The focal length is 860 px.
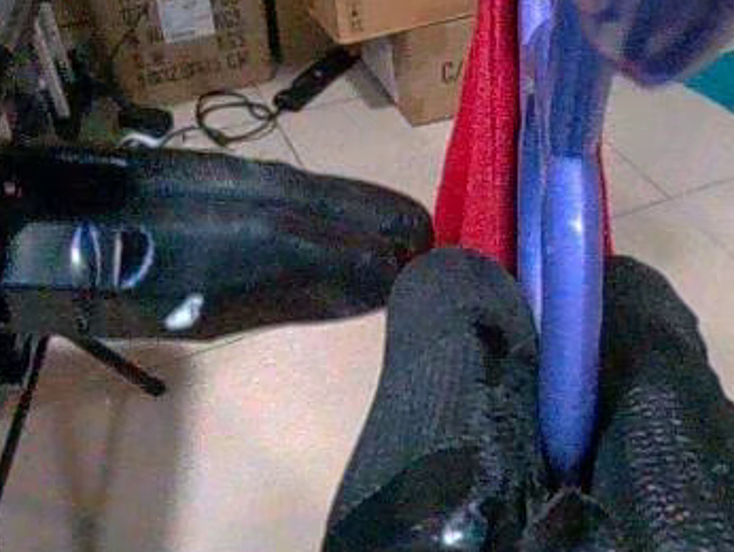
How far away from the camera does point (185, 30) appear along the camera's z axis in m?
1.527

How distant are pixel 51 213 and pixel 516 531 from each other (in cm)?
11.0

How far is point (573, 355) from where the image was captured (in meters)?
0.068

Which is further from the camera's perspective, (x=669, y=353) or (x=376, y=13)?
(x=376, y=13)

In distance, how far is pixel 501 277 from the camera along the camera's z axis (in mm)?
82

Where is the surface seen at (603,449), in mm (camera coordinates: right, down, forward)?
(19, 14, 67)

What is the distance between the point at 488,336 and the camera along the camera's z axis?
0.239 ft

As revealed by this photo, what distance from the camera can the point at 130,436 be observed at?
1.079 m

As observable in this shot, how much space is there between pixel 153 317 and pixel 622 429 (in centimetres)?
10.0

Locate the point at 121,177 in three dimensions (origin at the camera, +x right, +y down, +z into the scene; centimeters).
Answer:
(-4.1, -1.7, 15.1)

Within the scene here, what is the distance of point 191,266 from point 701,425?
0.331 ft

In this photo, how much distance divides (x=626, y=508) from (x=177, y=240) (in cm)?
10.3

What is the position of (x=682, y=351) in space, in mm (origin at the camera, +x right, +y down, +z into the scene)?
(28, 7, 73)

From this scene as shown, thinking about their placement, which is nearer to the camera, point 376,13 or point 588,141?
point 588,141

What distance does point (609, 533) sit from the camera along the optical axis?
0.201ft

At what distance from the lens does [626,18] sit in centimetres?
6.1

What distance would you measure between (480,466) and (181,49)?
5.157ft

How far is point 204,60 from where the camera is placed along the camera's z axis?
1.563 m

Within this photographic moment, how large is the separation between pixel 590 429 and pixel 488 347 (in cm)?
1.1

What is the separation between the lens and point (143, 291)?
147mm

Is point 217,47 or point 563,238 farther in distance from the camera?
point 217,47
